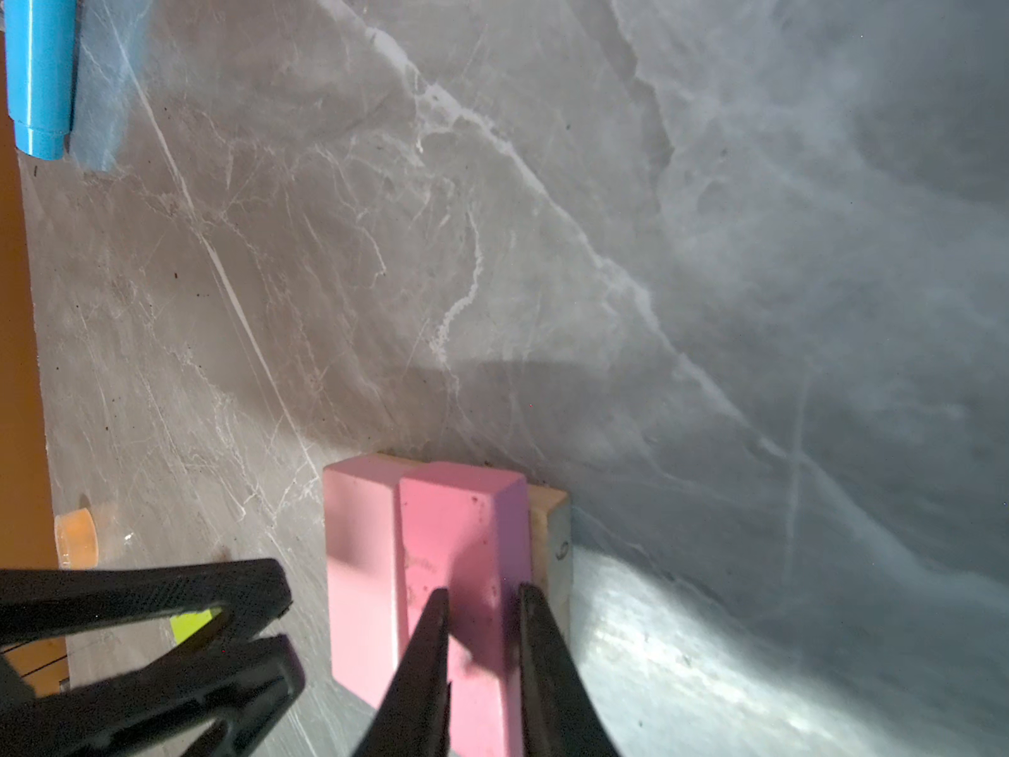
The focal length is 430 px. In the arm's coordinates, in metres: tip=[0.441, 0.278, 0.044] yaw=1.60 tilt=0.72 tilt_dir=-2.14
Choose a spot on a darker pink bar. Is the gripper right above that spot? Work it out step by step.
Darker pink bar: pixel (464, 530)
Where the gripper would land: (480, 609)
Offset right in the picture ≈ -0.003 m
Offset up in the picture ≈ 0.017 m
Picture right, in the arm's axes = (cos(yaw), sin(yaw)) = (cos(1.60), sin(1.60)) = (-0.029, 1.000)
Picture up, in the arm's axes = (-sin(yaw), cos(yaw)) = (-1.000, -0.029)
Move = offset right × picture right + offset up × picture up = -0.003 × (-0.029, 1.000) + 0.017 × (-1.000, -0.029) = (-0.017, -0.003) m
Goal = tip + move = (0.441, 0.278) + (-0.017, -0.003) = (0.424, 0.275) m
Length of the move = √((-0.017)² + (-0.003)²) = 0.017 m
Lined up (within 0.02 m)? 0.017 < 0.02, so yes
